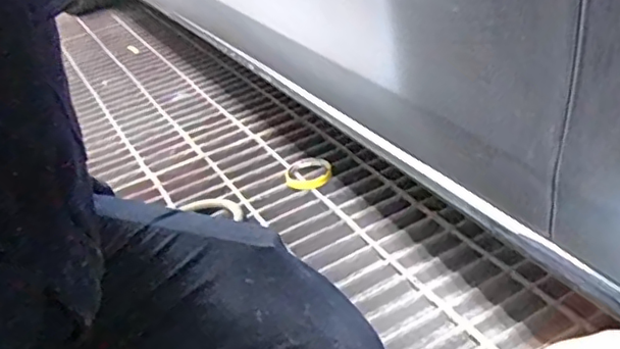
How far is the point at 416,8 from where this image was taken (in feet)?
1.466

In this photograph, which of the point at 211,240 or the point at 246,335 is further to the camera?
the point at 211,240

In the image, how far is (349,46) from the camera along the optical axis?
559 mm

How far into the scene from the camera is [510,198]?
0.467 meters

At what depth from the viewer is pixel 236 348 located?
423mm

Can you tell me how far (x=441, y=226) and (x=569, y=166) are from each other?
56.2 centimetres

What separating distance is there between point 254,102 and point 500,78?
1026 mm

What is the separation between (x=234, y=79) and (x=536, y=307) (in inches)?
36.56

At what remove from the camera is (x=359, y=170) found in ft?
3.580

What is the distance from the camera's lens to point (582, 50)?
0.339 m

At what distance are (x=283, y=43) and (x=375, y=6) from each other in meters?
0.206

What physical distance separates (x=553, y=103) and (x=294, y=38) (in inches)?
12.75

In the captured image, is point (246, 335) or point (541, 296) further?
point (541, 296)

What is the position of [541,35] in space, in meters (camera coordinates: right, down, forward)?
(0.133, -0.080, 0.358)

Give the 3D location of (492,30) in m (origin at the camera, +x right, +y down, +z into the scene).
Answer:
(0.113, -0.090, 0.389)

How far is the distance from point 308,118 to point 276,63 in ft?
1.569

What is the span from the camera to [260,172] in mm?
1135

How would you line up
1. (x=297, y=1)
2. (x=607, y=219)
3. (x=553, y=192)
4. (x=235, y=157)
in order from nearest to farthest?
(x=607, y=219) → (x=553, y=192) → (x=297, y=1) → (x=235, y=157)

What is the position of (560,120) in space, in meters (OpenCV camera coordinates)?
(0.149, -0.032, 0.373)

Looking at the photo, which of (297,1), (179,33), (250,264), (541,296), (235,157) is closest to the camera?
(250,264)

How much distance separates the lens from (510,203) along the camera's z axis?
47.4cm

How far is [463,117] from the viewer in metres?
0.455

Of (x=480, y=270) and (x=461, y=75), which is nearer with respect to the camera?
(x=461, y=75)
